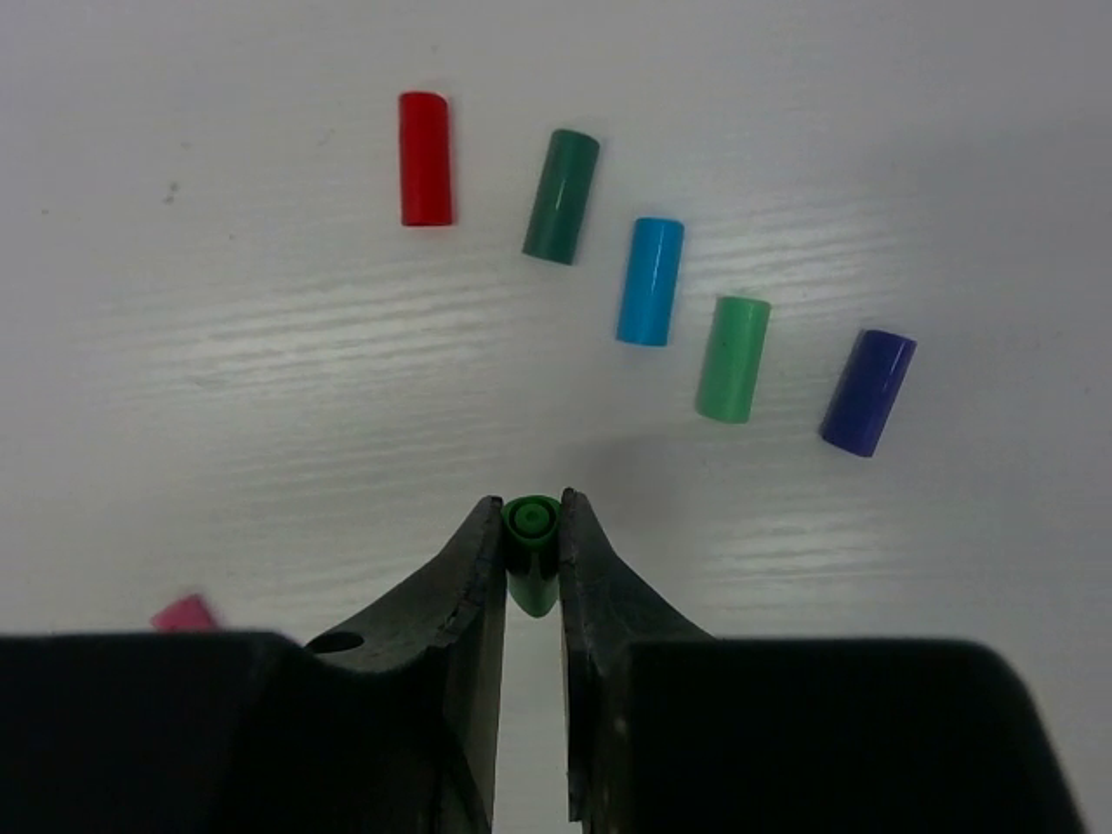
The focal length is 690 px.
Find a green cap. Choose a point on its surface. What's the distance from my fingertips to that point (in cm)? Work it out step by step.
Where the fingertips would meet: pixel (535, 510), depth ≈ 14.9 cm
Green cap: pixel (735, 343), depth ≈ 16.7 cm
Ahead = object depth - fingertip depth = 16.7 - 14.9 = 1.8 cm
Right of the fingertips ≈ 4.8 cm
Down from the fingertips ≈ -3.8 cm
Distance = √(ahead² + right² + down²) = √(1.8² + 4.8² + (-3.8)²) = 6.4 cm
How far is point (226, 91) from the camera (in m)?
0.173
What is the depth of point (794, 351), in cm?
17.3
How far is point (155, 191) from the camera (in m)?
0.179
